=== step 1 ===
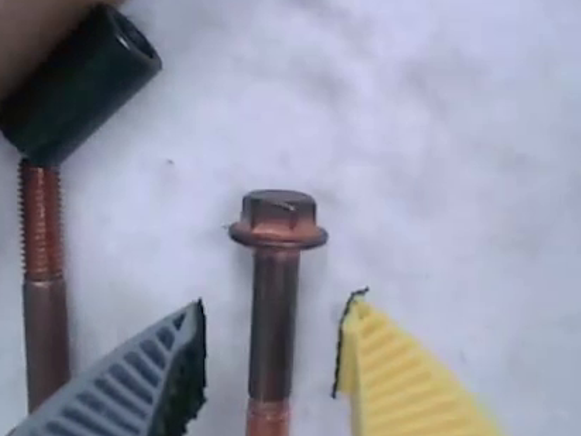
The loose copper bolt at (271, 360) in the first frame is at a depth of 0.146 m.
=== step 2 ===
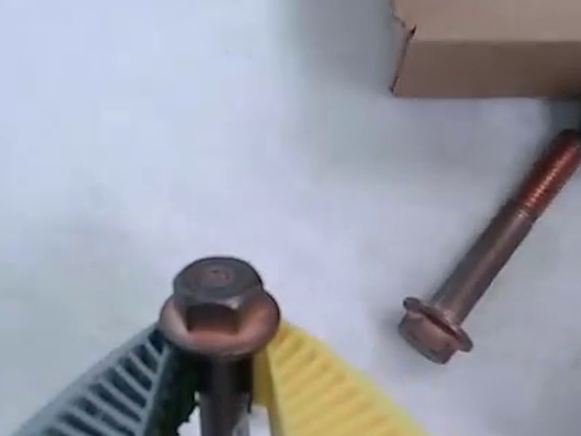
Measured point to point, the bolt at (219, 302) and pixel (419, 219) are 0.098 m apart.
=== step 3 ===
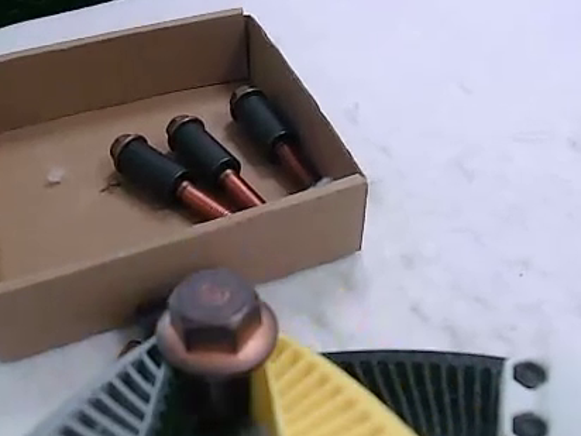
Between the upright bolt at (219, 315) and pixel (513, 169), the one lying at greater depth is pixel (513, 169).
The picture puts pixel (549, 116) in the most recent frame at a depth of 0.339 m.
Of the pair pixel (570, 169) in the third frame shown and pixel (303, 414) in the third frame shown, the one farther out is pixel (570, 169) in the third frame shown.
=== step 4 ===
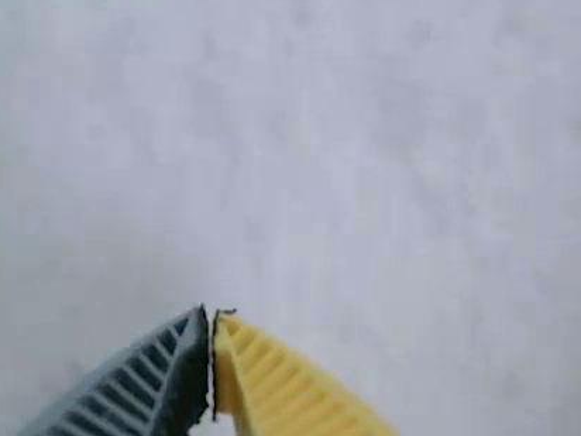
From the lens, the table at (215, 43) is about 0.191 m away.
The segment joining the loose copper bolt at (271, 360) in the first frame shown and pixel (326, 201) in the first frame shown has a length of 0.039 m.
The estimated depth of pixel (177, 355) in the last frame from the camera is 0.108 m.
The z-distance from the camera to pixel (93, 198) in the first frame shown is 0.151 m.
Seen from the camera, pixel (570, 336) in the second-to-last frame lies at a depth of 0.260 m.
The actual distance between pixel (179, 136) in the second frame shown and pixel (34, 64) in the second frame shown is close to 0.057 m.
